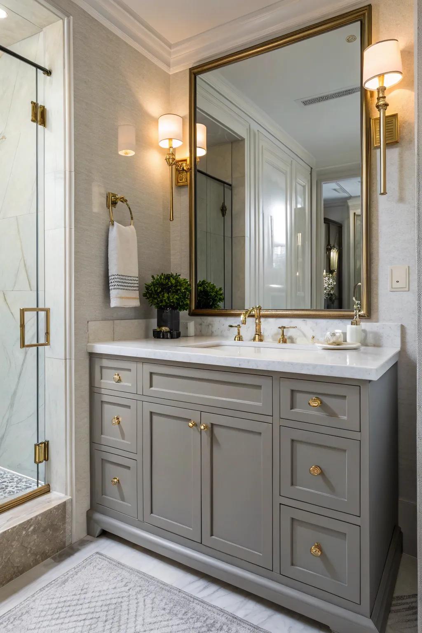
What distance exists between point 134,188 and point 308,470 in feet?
5.44

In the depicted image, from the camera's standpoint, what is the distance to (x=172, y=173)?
2432mm

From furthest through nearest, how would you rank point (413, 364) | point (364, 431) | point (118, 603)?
1. point (413, 364)
2. point (118, 603)
3. point (364, 431)

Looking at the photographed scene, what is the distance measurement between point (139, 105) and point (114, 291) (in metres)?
1.07

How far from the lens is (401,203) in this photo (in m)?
1.77

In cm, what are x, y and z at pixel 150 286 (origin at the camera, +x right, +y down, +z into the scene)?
(-32, -16, 219)

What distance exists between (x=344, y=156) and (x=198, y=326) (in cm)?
116

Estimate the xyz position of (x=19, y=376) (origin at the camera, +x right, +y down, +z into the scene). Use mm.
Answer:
(-931, 289, 1982)

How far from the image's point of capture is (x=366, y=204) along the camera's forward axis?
1.83m

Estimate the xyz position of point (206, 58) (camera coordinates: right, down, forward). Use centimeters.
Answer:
(-3, -146, 232)

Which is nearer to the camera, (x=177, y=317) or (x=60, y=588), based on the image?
(x=60, y=588)

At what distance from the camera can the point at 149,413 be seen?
1.72 metres

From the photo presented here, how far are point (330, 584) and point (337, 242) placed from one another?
1.35m

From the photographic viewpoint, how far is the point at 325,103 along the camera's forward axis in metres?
1.92

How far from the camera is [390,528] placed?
5.23 ft

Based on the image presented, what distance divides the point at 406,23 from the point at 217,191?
1109 millimetres

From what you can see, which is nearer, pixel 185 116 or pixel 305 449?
pixel 305 449

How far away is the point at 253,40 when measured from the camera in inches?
84.0

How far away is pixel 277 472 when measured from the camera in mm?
1392

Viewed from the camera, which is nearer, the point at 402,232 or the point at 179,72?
the point at 402,232

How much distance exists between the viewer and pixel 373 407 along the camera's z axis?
128cm

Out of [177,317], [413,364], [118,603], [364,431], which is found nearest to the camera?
[364,431]

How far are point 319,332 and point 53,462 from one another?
1.38 metres
